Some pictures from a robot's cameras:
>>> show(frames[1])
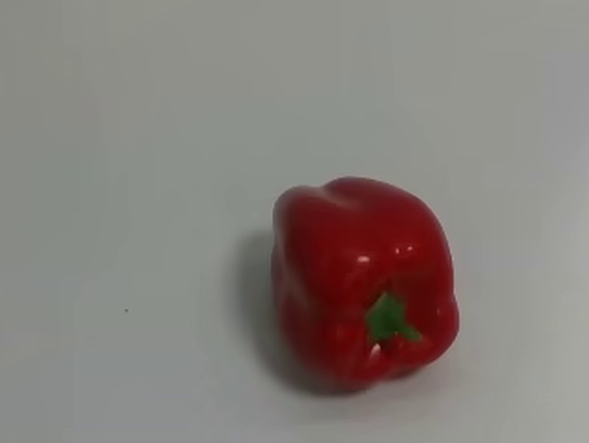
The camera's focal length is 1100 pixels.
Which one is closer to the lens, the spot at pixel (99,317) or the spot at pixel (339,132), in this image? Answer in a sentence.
The spot at pixel (99,317) sits closer.
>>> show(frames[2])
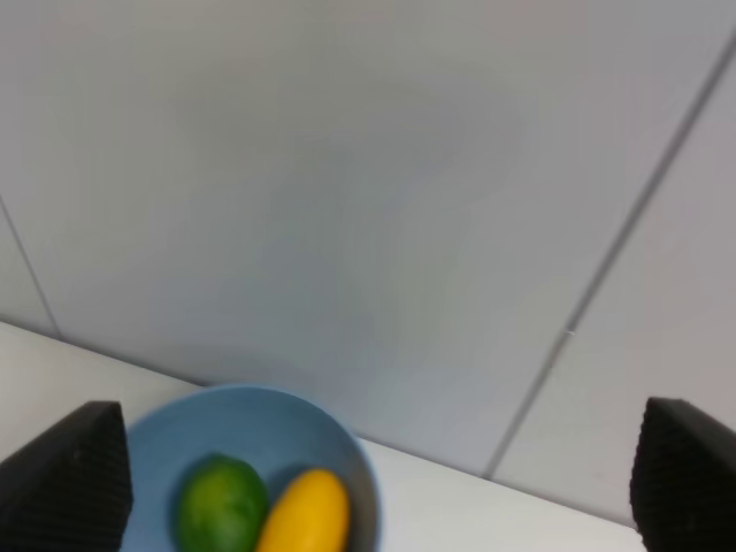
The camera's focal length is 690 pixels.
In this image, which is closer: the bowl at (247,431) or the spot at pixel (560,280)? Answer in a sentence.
The spot at pixel (560,280) is closest.
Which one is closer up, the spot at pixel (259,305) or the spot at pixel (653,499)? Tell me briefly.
The spot at pixel (653,499).
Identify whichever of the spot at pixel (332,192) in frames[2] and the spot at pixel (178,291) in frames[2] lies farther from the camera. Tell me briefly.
the spot at pixel (178,291) in frames[2]
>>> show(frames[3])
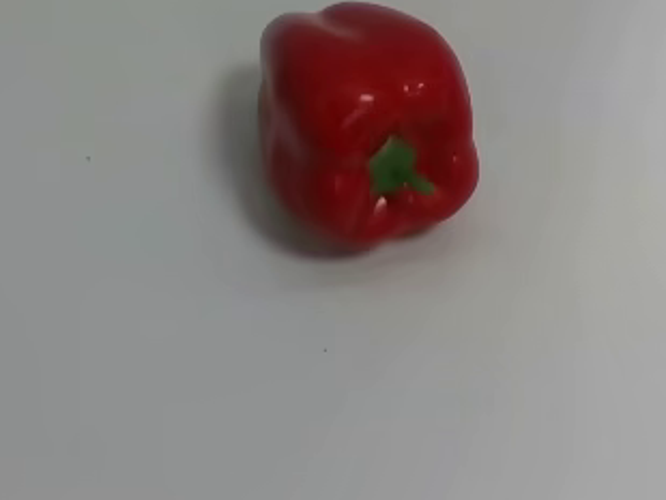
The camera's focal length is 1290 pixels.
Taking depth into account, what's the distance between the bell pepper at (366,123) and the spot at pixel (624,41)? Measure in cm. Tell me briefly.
Roughly 15.9cm in a straight line.
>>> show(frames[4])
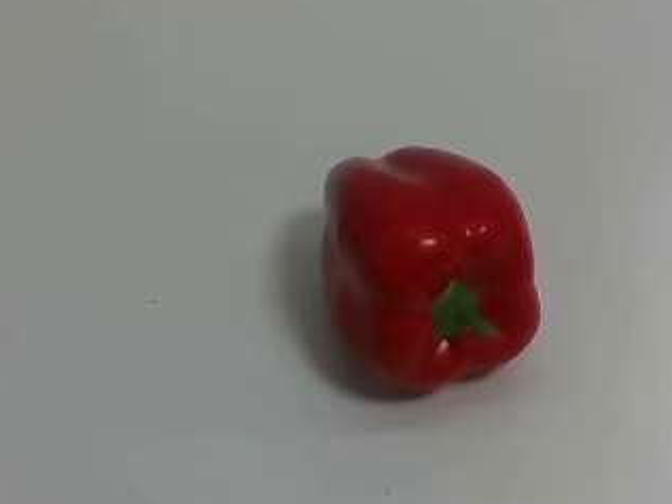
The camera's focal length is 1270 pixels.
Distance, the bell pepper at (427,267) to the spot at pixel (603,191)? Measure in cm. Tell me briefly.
Around 13.7cm, point to point.
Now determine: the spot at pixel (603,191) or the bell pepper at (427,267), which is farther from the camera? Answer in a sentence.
I'd go with the spot at pixel (603,191).
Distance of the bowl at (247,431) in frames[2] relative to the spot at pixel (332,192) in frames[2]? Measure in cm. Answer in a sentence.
That's roughly 23.7cm.
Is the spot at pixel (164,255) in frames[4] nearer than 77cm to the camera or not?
yes
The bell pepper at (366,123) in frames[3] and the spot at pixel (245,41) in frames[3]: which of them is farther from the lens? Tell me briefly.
Looks like the spot at pixel (245,41) in frames[3].
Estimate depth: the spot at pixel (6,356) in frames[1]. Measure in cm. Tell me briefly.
Around 46.5cm.
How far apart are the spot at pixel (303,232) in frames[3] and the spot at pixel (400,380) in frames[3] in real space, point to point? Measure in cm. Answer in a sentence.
My estimate is 6.8cm.
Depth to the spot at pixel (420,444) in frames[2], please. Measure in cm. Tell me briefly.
About 53.4cm.
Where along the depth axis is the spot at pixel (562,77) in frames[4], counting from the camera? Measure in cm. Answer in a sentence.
It's about 57.3cm away.
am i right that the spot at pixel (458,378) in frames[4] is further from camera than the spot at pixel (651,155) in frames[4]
no
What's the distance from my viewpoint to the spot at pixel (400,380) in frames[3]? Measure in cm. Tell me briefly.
Depth: 43.1cm.
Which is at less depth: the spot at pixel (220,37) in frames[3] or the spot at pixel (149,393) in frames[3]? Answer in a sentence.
The spot at pixel (149,393) in frames[3] sits closer.
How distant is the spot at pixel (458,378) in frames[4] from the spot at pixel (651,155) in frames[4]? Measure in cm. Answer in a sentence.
It comes to 14.6cm.
